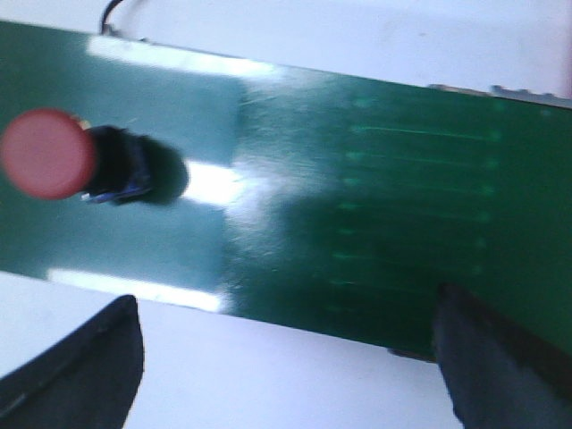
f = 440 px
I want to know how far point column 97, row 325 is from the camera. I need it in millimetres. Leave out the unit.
96
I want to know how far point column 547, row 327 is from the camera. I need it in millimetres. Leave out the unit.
242
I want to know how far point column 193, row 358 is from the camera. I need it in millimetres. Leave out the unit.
319
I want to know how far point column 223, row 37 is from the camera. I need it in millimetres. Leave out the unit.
316
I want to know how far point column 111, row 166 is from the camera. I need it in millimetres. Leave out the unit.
207
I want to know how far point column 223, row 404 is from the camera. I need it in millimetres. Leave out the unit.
317
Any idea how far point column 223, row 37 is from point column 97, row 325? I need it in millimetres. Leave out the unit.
264
